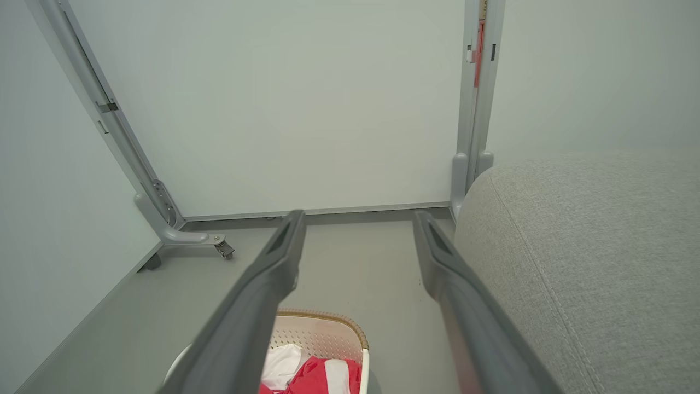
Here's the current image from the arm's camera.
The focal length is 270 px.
Q: What is the distance between the camera and the spot at pixel (461, 36)?
A: Approximately 59.7 cm
Q: Is the spot at pixel (353, 71) less than 100 cm away from where the picture was taken? True or false?
A: True
Q: Along the optical axis, what's the offset from the spot at pixel (526, 175) to the spot at pixel (396, 52)?
A: Approximately 22.8 cm
Q: does the spot at pixel (176, 345) exceed 30 cm in distance from the camera
True or false?
A: True
Q: From the spot at pixel (461, 36), how far is the spot at pixel (213, 228)?
A: Approximately 99.2 cm
